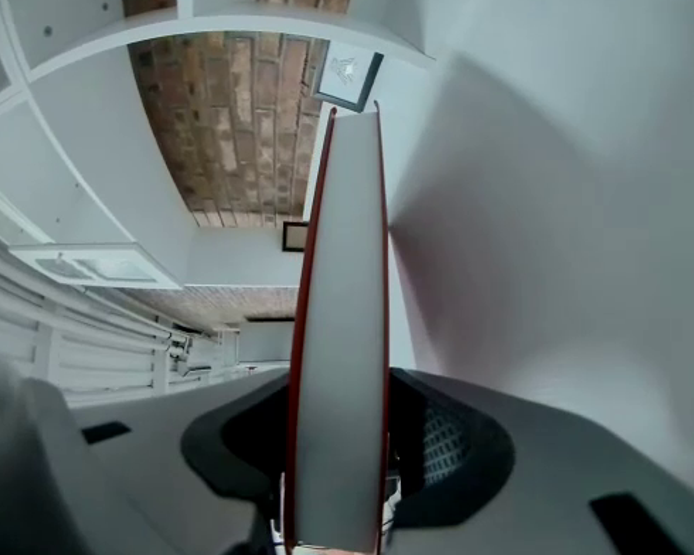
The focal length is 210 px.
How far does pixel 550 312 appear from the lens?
0.289 ft

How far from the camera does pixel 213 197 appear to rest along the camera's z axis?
70.5 centimetres

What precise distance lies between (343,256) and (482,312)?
11.5cm

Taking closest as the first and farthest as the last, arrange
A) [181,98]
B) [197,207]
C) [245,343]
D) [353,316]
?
[353,316] < [181,98] < [197,207] < [245,343]

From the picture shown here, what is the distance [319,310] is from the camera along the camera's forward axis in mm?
80

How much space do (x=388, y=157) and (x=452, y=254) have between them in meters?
0.187

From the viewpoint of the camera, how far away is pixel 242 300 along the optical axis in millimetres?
1930

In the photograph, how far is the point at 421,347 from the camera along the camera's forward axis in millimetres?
208

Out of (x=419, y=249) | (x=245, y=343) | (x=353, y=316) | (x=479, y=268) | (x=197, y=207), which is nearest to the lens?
(x=353, y=316)

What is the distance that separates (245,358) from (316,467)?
2.824 meters

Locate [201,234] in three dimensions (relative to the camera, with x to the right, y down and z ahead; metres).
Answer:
(-0.564, -0.163, 0.735)

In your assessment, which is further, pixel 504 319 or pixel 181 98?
pixel 181 98

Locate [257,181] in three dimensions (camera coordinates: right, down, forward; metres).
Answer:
(-0.312, -0.328, 0.672)

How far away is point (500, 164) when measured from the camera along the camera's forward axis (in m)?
0.114

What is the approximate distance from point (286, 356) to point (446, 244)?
8.926ft

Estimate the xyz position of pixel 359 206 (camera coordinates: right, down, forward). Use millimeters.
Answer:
(5, -33, 94)

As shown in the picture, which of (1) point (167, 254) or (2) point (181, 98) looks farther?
(1) point (167, 254)

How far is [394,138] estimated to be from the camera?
0.254m

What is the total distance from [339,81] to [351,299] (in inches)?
18.06

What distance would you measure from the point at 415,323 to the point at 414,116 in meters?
0.236

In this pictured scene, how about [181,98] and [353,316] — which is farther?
[181,98]

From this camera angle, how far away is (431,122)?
17.8 centimetres

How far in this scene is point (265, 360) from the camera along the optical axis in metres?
2.480
